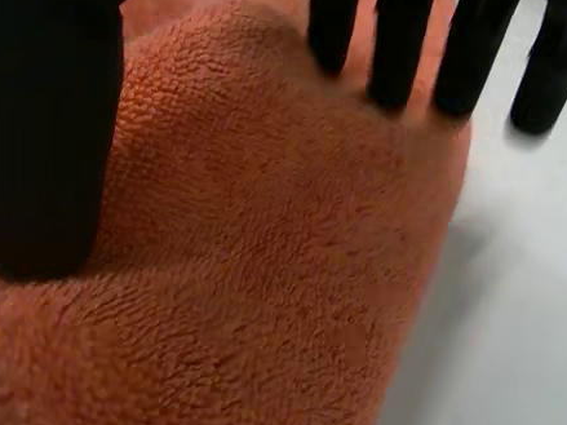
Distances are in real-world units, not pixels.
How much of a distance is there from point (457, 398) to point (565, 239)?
10.1 centimetres

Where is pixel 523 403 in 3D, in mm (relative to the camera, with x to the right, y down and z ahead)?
(72, 57, 144)

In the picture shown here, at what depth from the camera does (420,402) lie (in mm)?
142

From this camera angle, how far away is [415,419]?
137mm

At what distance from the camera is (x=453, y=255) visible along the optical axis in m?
0.186

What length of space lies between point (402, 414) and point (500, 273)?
0.239 ft

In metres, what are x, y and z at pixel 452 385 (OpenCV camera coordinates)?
(0.051, 0.052, 0.146)

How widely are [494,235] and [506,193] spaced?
34mm

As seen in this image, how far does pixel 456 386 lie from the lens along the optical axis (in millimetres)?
146

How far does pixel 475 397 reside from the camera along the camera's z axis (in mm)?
144

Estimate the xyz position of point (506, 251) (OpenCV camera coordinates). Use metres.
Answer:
(0.087, 0.015, 0.192)

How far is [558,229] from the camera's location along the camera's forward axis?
0.689ft

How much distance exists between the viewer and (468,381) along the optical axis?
0.484ft

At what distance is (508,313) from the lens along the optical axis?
16.9 centimetres

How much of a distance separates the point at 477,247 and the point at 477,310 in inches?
1.25

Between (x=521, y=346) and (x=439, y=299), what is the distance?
30 millimetres

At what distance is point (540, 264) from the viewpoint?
190 millimetres
